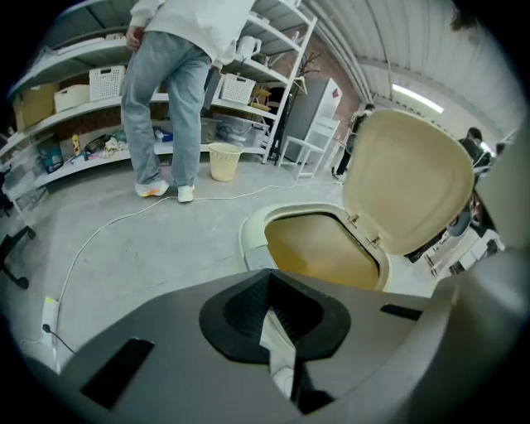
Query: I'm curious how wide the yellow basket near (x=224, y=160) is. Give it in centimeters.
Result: 22.1 cm.
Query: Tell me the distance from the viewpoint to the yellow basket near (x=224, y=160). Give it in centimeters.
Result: 86.6 cm.
